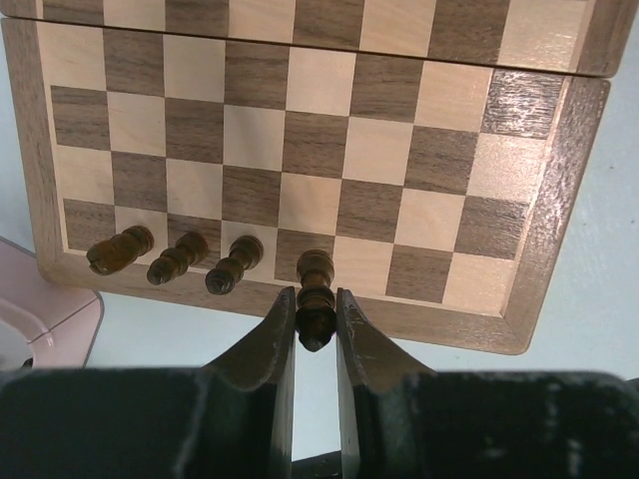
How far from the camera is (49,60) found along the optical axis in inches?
7.52

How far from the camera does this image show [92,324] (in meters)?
0.259

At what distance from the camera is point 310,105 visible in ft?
0.603

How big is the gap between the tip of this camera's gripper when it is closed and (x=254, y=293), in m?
0.079

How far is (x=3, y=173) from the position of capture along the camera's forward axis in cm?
23.9

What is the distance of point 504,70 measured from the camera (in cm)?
17.0

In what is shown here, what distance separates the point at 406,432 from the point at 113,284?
0.764 ft

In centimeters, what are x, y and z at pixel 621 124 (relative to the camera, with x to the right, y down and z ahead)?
(15.0, -5.9, 19.4)

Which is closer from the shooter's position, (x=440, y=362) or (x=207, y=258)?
(x=207, y=258)

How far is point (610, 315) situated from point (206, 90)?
255mm

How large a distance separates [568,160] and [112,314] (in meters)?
0.284

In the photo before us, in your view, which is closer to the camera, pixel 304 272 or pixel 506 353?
pixel 304 272

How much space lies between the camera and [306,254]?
0.599ft

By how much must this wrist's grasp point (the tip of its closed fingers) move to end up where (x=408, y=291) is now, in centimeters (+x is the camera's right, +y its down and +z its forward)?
(4.8, 0.9, 5.8)

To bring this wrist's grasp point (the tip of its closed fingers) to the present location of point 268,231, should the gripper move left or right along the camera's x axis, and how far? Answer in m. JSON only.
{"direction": "left", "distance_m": 0.027}

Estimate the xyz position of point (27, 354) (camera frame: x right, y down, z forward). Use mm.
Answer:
(-212, 81, 277)

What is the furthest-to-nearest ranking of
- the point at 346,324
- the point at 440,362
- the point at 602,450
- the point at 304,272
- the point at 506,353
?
the point at 440,362 → the point at 506,353 → the point at 304,272 → the point at 346,324 → the point at 602,450

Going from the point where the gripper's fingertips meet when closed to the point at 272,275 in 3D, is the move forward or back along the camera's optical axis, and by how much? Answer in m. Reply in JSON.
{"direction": "forward", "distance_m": 0.064}

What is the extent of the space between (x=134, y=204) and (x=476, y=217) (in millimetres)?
179

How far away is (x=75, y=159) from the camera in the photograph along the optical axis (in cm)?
20.5

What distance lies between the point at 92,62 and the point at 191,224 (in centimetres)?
9.1

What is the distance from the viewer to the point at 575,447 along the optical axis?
3.0cm

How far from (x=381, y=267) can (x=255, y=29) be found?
13.0 centimetres

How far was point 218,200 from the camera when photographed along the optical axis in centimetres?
20.4

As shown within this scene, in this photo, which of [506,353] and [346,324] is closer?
[346,324]

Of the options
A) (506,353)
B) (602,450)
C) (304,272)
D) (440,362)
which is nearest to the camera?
(602,450)

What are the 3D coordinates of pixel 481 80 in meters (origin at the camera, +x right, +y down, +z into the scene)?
(0.071, -0.072, 0.172)
